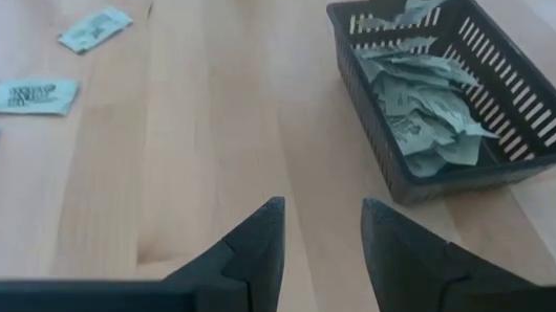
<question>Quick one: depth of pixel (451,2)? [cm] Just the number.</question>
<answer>25.4</answer>
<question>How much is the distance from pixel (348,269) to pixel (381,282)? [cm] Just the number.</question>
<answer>10.6</answer>
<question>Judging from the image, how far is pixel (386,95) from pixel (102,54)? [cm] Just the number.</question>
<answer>24.0</answer>
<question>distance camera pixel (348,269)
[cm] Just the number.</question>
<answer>18.7</answer>
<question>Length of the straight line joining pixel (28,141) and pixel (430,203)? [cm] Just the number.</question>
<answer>27.5</answer>
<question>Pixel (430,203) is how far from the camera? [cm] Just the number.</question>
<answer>20.8</answer>
